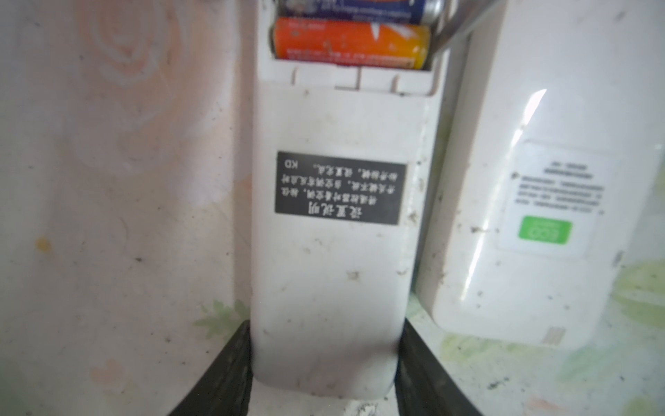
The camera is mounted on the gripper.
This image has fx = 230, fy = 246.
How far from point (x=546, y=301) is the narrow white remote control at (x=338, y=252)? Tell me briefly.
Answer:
2.7 inches or so.
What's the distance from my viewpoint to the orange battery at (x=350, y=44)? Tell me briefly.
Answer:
The orange battery at (x=350, y=44) sits about 2.5 inches away.
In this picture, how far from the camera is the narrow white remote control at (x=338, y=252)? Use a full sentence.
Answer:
The camera is 2.9 inches from the narrow white remote control at (x=338, y=252).
